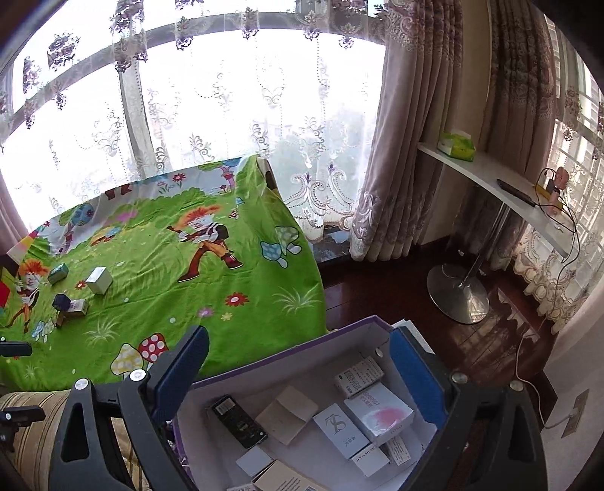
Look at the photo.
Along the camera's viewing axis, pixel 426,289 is 111.3 centimetres out.
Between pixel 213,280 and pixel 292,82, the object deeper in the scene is pixel 292,82.
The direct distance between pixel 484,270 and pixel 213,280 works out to 161.5 centimetres.
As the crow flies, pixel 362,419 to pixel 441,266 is 124.1 centimetres.
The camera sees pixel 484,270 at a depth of 119.0 centimetres.
